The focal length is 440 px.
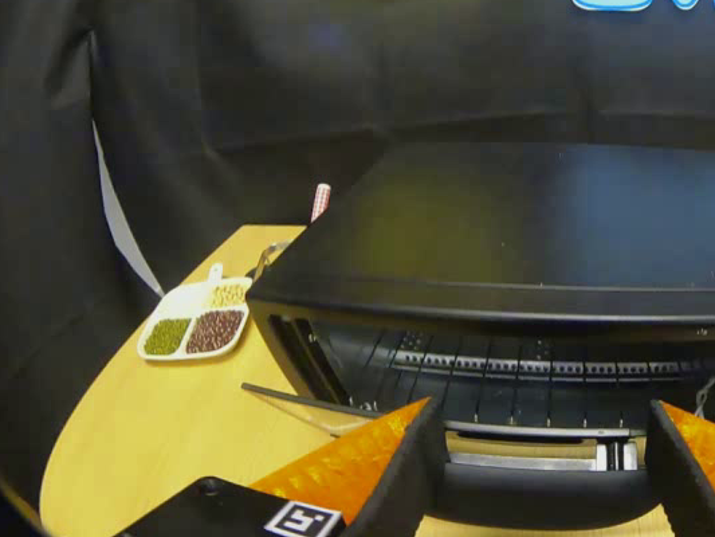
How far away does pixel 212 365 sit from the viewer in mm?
426

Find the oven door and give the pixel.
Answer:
(545, 470)

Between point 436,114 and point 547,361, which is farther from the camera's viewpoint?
point 436,114

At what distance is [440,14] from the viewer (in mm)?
508

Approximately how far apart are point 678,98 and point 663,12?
0.149m

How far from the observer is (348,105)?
2.015 feet

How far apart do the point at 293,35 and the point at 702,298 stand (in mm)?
661

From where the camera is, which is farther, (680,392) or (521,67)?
(521,67)

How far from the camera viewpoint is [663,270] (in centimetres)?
14.8

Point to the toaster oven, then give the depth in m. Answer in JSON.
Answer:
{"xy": [572, 282], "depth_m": 0.158}

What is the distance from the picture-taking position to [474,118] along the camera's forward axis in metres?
0.569

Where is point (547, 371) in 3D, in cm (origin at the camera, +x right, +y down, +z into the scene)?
(12.3, 8.2, 26.9)

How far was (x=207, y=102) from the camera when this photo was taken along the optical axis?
67.0 centimetres

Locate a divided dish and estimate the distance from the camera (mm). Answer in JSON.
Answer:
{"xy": [196, 318], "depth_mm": 474}

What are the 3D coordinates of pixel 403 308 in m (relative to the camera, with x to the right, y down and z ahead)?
(0.017, 0.017, 0.170)

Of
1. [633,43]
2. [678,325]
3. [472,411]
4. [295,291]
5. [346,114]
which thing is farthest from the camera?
[346,114]

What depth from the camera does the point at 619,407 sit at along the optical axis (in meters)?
0.229

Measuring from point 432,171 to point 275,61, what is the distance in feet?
1.537

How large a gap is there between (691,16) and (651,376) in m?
0.552

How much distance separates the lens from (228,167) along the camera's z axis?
0.728 m
